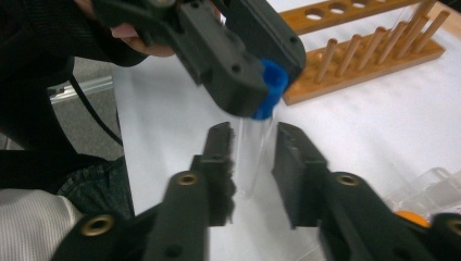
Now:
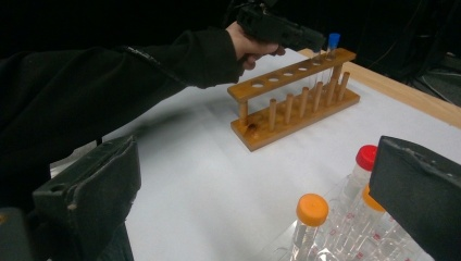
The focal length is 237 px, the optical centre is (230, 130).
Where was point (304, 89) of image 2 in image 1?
[379, 30]
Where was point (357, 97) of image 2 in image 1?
[440, 50]
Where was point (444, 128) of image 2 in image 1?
out of view
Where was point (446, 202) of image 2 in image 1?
on the gripper
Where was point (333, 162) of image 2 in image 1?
[391, 135]
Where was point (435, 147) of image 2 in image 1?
out of view
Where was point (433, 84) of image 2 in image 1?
out of view
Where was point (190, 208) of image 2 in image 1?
hidden
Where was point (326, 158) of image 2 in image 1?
[383, 128]
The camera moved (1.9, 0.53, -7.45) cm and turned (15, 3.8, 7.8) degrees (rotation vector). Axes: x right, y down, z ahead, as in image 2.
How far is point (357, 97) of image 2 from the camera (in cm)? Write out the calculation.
In image 1: (440, 50)
Lens distortion: small
With the camera's turn undone = (440, 50) rotated by (-15, -3.8, -7.8) degrees = (395, 94)
Parallax in x = 395 - 357 = 38 px
Pixels from centre = 395 - 230 = 165 px
Depth = (focal length · move right - pixels from centre · move ahead) / parallax = (237 · 1.9 - 165 · (-7.45)) / 38 = (450.3 - (-1229.25)) / 38 = 1679.55 / 38 = 44.2 cm
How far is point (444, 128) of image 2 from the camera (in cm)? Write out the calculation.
In image 1: out of view, so can't triangulate
Estimated depth ≈ 37.7 cm
